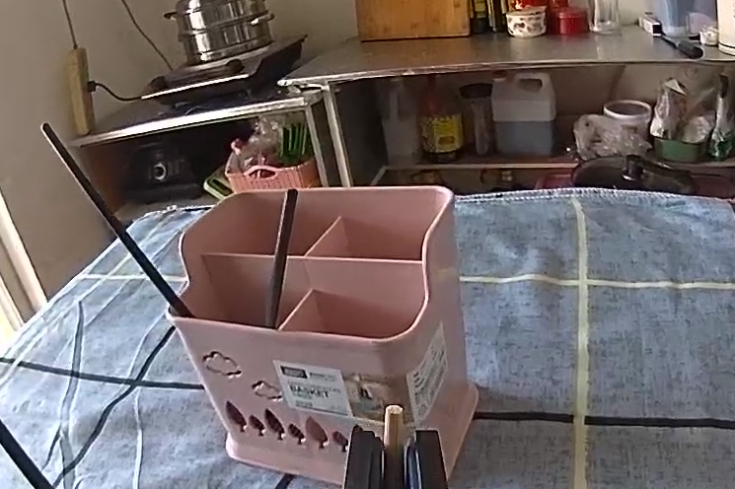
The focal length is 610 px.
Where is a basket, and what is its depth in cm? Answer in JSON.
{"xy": [332, 360], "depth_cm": 28.6}
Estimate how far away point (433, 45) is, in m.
1.387
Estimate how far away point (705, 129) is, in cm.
135.2
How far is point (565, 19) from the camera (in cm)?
133.7
